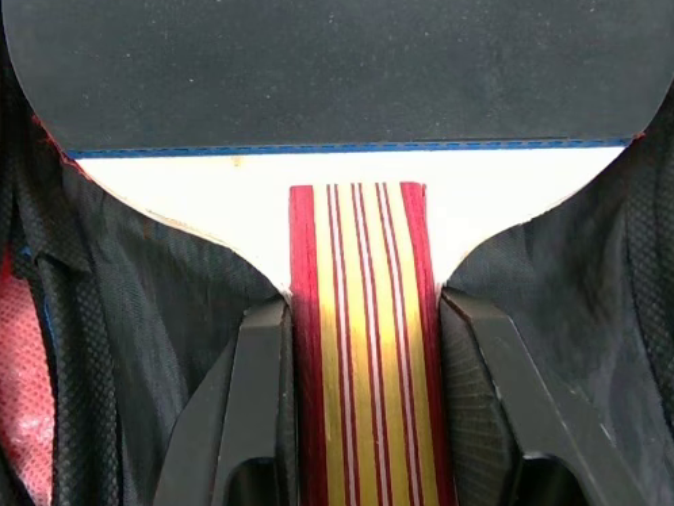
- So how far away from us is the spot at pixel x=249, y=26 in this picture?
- around 4.2 inches
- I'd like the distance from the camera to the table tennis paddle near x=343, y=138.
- around 4.1 inches
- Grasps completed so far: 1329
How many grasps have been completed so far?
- So far, 1329 grasps have been completed.
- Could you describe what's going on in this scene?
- A table tennis paddle with a red, yellow and white striped handle lies between two dark gripper fingers. Black fabric, some of it mesh-like, surrounds it, and a patch of pinkish-red mesh shows at the left edge.
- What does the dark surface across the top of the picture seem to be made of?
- Black rubber
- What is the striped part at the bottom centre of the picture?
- The handle of a table tennis paddle
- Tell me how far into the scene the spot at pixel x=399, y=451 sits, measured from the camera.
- around 3.2 inches
